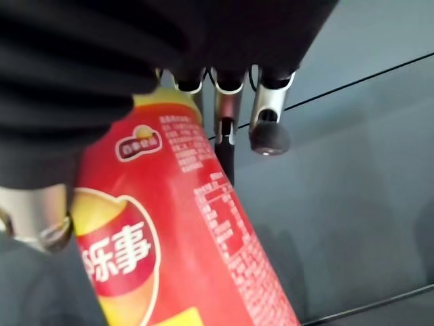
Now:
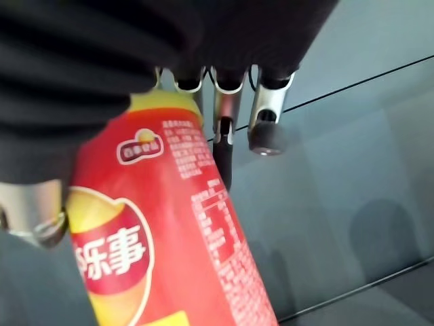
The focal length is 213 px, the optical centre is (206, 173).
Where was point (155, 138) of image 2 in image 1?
moved
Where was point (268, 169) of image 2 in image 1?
[314, 157]
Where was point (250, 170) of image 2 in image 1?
[293, 158]
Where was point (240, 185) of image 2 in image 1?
[281, 174]
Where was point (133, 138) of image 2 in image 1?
moved
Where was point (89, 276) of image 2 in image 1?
moved
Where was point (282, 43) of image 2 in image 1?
on the gripper
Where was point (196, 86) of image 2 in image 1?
on the gripper
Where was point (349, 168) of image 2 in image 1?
[408, 156]
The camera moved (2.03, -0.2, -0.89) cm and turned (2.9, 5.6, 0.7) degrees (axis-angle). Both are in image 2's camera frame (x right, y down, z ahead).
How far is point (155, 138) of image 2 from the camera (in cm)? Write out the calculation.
Match in image 1: it moved, so can't triangulate
Depth by eye ~ 7.9 cm
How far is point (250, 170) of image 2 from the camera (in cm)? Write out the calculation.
Match in image 1: (293, 158)
Lens distortion: small
With the camera's turn undone = (293, 158) rotated by (-2.9, -5.6, -0.7) degrees = (269, 168)
Disparity in x = 269 - 250 = 19 px
Pixels from centre = 269 - 206 = 63 px
Depth = (focal length * move right - pixels from centre * move ahead) / disparity = (213 * 2.03 - 63 * (-0.89)) / 19 = (432.39 - (-56.07)) / 19 = 488.46 / 19 = 25.7 cm
